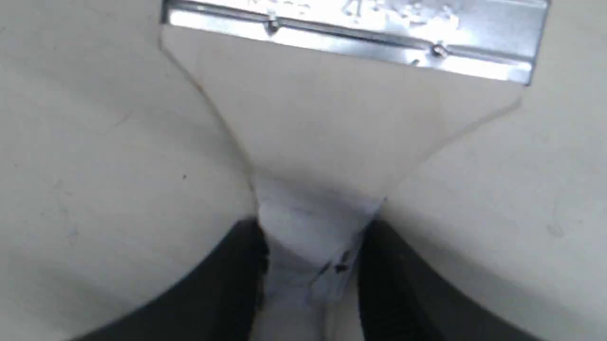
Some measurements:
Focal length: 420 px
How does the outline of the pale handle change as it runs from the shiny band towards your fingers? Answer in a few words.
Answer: It tapers to a narrow neck
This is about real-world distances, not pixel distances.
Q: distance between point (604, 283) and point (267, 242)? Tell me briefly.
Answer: Close to 8.9 cm.
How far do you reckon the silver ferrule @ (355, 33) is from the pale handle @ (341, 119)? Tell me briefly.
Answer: 2.1 cm
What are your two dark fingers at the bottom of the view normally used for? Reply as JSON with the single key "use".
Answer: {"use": "gripping and holding objects"}
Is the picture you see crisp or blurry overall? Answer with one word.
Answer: Blurry
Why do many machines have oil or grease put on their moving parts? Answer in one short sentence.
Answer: It reduces friction and wear between the parts.
